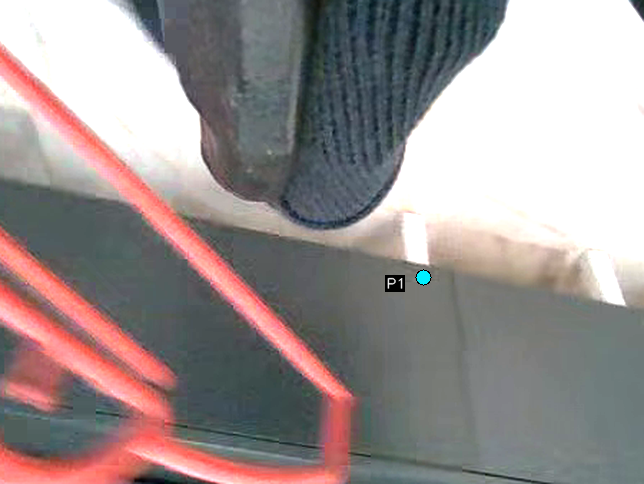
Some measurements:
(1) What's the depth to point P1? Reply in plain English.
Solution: The depth of point P1 is 90.6 centimeters.
